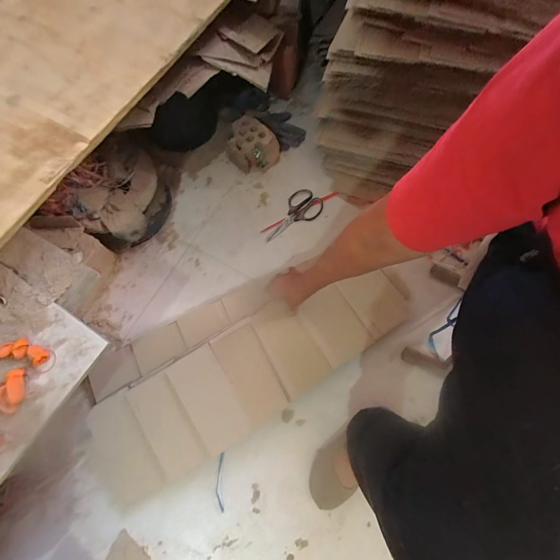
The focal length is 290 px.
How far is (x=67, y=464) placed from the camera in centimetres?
60.8

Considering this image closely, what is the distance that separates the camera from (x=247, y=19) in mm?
623

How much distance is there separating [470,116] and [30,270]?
636 mm

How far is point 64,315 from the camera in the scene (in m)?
0.47

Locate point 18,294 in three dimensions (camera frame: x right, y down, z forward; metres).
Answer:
(-0.425, 0.023, 0.475)

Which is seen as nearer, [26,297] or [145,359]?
[26,297]

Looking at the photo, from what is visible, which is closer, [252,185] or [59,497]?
[59,497]

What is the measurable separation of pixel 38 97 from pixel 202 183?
37.6 cm

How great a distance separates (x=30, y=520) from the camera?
575mm

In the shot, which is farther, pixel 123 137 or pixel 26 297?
pixel 123 137

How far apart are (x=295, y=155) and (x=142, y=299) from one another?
576 millimetres

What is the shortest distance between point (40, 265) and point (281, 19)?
30.10 inches

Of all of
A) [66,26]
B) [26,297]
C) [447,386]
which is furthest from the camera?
[66,26]

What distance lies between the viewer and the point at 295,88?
0.92m

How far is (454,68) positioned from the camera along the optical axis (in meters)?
0.49

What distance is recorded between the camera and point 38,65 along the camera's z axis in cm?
48.9

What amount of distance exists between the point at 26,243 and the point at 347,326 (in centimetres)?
64.7

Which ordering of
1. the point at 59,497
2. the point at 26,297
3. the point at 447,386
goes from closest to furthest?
1. the point at 447,386
2. the point at 26,297
3. the point at 59,497

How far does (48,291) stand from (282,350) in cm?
43.9

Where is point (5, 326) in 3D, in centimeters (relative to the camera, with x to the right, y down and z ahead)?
(-42.4, 7.2, 45.2)

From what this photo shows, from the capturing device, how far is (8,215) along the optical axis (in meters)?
0.41

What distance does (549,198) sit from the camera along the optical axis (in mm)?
185

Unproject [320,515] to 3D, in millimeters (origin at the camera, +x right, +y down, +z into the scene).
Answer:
(82, 479, 593)
